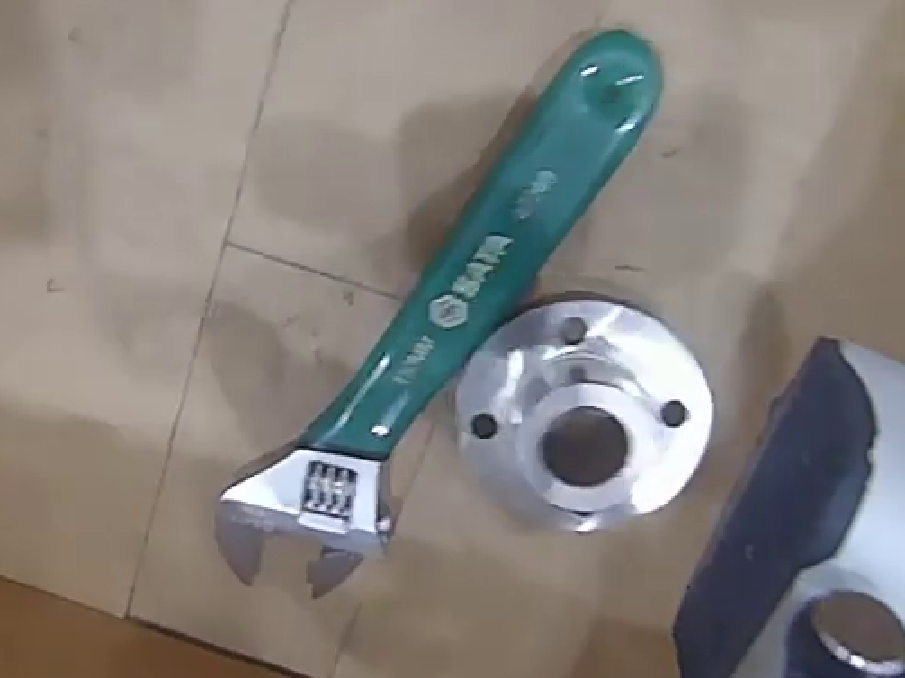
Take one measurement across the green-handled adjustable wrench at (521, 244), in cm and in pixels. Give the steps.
Actual span ~ 13.2 cm
Endpoints: (294, 532), (659, 71)
Span in pixels = sqrt((659 - 294)**2 + (532 - 71)**2) = 588 px
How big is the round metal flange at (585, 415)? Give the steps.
Actual span ~ 5.6 cm
Endpoints: (498, 329), (670, 500)
Span in pixels = sqrt((670 - 498)**2 + (500 - 329)**2) = 243 px
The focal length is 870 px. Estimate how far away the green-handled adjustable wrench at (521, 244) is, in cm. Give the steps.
Distance = focal length * actual span / span in pixels = 870 * 13.2 / 588 = 19.5 cm
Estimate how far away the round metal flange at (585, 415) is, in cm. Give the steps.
Distance = focal length * actual span / span in pixels = 870 * 5.6 / 243 = 20.0 cm
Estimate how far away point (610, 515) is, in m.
0.195
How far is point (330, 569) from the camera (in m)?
0.218
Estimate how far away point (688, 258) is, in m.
0.186
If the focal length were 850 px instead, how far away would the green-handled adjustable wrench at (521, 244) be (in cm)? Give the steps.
Distance = focal length * actual span / span in pixels = 850 * 13.2 / 588 = 19.1 cm
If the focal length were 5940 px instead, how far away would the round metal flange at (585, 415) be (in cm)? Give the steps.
Distance = focal length * actual span / span in pixels = 5940 * 5.6 / 243 = 136.9 cm
